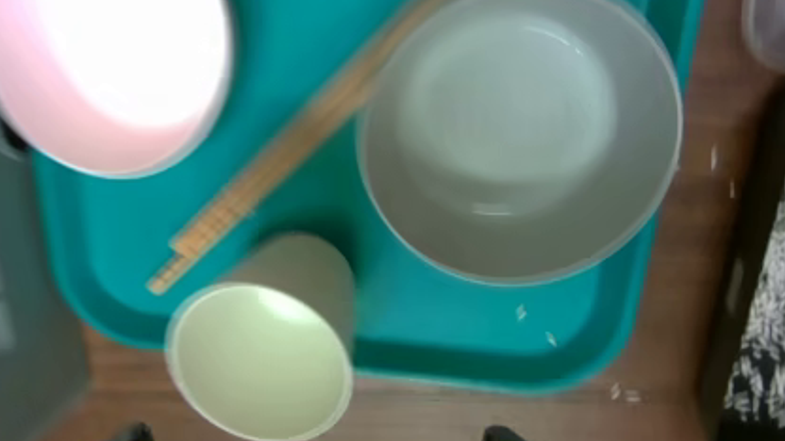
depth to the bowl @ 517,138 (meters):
0.279
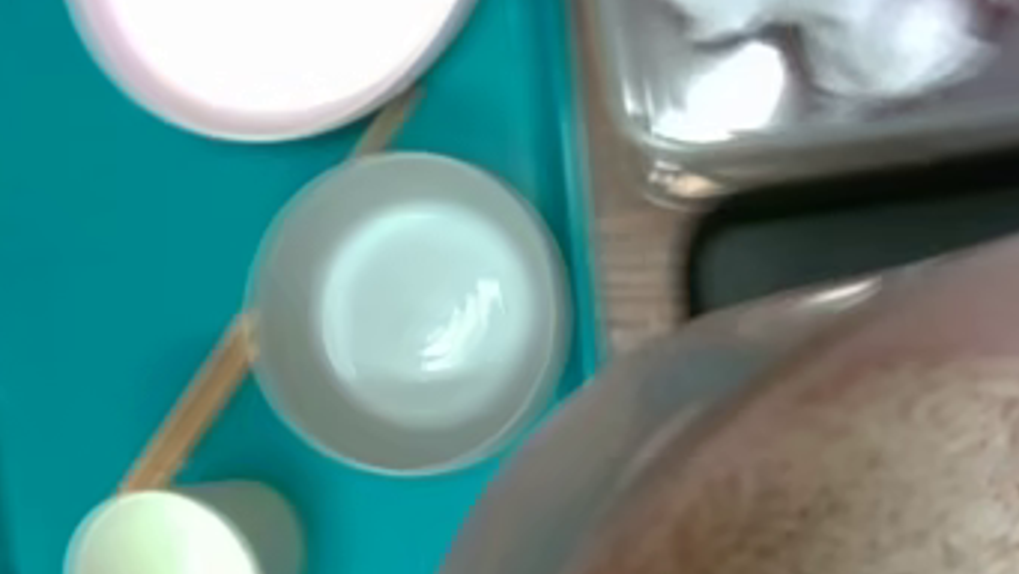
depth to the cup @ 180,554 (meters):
0.355
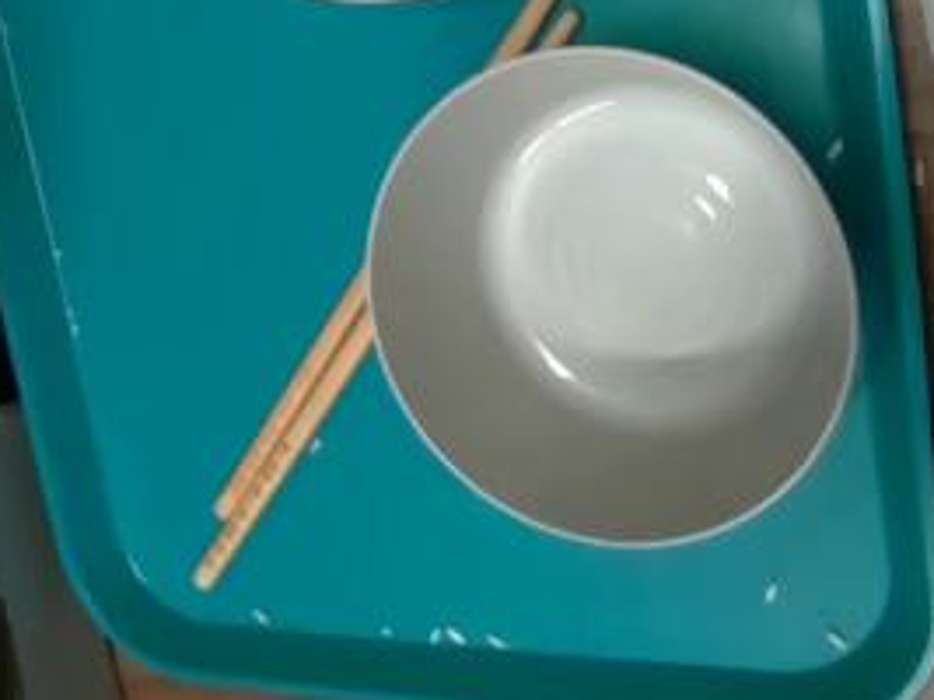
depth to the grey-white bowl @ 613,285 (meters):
0.308
